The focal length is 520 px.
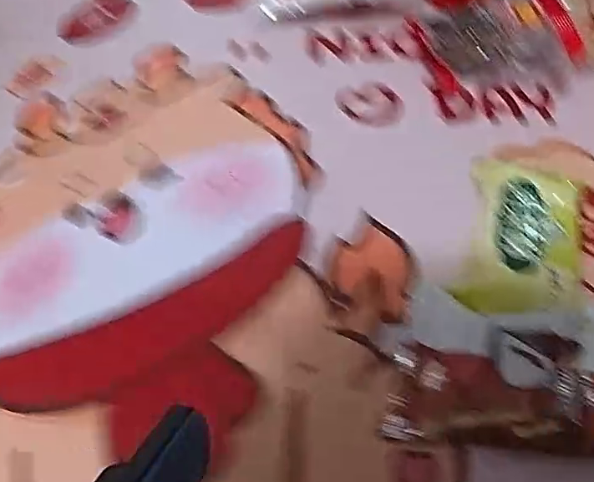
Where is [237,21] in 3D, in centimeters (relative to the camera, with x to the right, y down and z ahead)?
(-4.2, -13.7, 30.2)

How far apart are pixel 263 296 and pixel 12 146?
0.570 feet

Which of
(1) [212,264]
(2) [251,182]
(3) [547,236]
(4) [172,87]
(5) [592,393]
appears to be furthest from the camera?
(4) [172,87]

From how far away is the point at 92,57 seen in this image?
292 mm

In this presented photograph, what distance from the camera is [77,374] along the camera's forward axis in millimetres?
169

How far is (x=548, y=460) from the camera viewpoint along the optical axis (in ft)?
0.458

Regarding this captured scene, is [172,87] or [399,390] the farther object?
[172,87]

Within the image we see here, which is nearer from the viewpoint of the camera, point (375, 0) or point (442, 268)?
point (442, 268)

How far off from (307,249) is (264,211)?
0.026 m

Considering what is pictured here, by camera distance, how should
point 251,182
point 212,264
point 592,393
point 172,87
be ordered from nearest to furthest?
point 592,393, point 212,264, point 251,182, point 172,87

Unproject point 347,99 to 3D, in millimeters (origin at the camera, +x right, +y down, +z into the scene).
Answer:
(24, -70, 248)

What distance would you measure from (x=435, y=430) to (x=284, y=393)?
50mm

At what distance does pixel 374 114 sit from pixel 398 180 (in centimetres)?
4.5

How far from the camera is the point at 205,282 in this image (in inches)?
7.44

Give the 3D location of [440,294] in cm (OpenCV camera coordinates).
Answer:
(4.7, 1.7, 16.2)

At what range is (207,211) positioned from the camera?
209 millimetres

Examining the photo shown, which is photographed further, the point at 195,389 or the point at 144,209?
the point at 144,209

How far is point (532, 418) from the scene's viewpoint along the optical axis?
139mm

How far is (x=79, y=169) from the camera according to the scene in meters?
0.231

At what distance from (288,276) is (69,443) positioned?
3.93 inches

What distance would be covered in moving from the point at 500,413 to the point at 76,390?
0.143m

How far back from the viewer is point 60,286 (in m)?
0.192

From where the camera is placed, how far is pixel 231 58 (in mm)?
276
